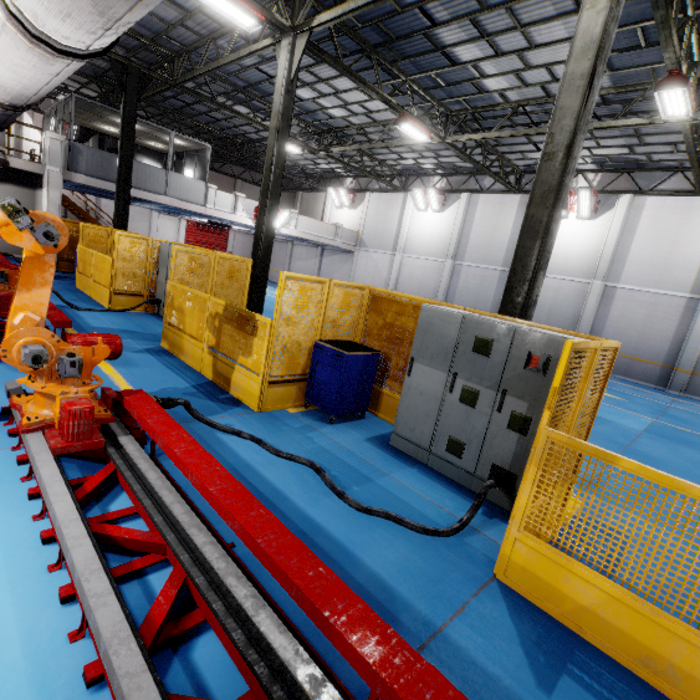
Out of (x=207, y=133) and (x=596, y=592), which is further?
(x=207, y=133)

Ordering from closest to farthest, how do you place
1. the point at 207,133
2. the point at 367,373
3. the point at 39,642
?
the point at 39,642, the point at 367,373, the point at 207,133

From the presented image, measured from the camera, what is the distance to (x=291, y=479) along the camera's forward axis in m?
4.60

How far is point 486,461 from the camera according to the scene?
5032mm

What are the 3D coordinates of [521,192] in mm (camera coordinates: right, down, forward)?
(9076, -8358, 21285)

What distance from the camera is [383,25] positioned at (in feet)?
36.7

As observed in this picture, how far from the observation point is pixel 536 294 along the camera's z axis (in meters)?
6.39

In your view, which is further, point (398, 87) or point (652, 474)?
point (398, 87)

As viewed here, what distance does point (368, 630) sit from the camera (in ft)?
7.04

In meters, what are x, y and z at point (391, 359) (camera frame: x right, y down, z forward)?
(0.72, 0.18, 7.02)

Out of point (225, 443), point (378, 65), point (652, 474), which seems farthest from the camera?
point (378, 65)

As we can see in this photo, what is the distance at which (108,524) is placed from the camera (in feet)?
11.0

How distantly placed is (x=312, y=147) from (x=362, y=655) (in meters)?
22.2

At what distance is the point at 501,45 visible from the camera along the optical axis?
11079 millimetres

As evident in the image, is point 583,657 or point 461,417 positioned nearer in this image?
point 583,657

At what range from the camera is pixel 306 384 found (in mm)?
6903

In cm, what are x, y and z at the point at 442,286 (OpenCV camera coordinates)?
(558, -385, 2433)

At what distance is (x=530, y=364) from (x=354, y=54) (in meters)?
12.8

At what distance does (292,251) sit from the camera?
1371 inches

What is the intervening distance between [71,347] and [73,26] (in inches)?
129

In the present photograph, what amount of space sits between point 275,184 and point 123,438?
8.89 metres

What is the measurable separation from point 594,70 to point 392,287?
21.3 m

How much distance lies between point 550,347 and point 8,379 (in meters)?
7.30
